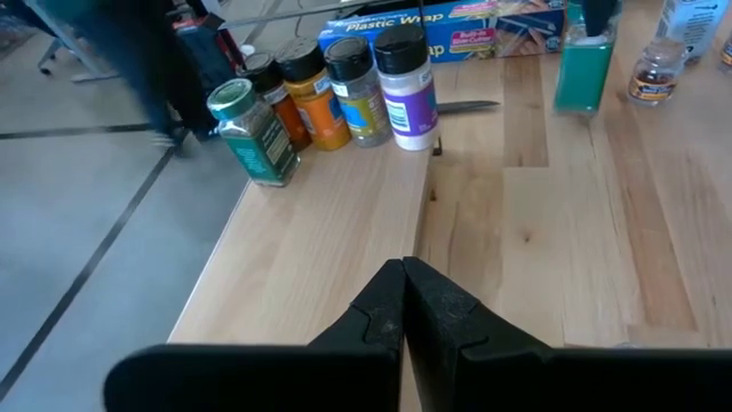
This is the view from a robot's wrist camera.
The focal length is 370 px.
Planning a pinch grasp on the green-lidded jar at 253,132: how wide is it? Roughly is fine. 5 cm
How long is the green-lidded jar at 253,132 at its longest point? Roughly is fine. 11 cm
